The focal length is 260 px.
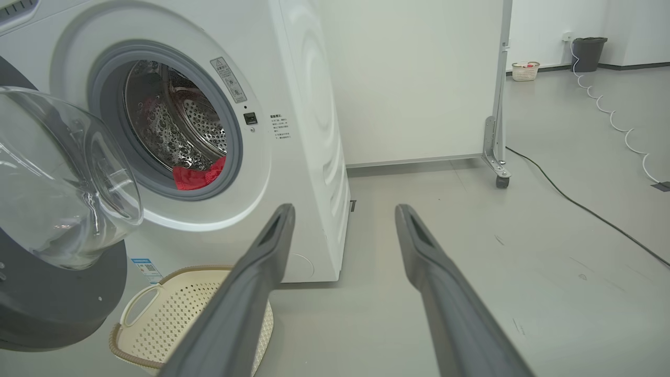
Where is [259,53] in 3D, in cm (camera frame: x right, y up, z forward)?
(-11.3, 20.6, 39.8)

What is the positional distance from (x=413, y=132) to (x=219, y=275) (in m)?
0.803

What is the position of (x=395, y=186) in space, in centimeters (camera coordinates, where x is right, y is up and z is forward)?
(24.3, 0.2, 101.5)

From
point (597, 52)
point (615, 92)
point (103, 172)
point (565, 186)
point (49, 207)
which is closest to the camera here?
point (49, 207)

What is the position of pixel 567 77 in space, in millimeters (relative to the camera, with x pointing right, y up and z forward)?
(1770, 832, 1883)

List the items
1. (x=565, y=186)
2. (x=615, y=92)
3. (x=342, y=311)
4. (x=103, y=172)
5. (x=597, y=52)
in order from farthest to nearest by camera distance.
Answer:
(x=597, y=52) > (x=615, y=92) > (x=565, y=186) > (x=342, y=311) > (x=103, y=172)

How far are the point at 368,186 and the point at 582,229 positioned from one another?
0.654 m

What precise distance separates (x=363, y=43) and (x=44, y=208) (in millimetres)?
874

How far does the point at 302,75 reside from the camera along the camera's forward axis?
481mm

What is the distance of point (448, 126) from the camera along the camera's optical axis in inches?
37.69

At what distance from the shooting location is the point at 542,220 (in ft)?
2.329

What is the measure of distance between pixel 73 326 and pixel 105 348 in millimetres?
450

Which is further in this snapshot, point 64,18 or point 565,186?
point 565,186

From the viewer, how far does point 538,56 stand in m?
2.045

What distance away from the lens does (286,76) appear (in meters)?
0.414

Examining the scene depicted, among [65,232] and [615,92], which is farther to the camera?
[615,92]

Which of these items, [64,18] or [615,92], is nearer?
[64,18]

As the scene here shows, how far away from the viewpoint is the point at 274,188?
20.13 inches

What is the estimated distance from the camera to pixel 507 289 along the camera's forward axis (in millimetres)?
553

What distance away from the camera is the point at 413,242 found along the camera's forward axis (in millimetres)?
88

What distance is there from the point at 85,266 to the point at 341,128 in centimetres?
83.2

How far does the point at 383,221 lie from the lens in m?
0.842

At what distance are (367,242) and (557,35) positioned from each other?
2465mm
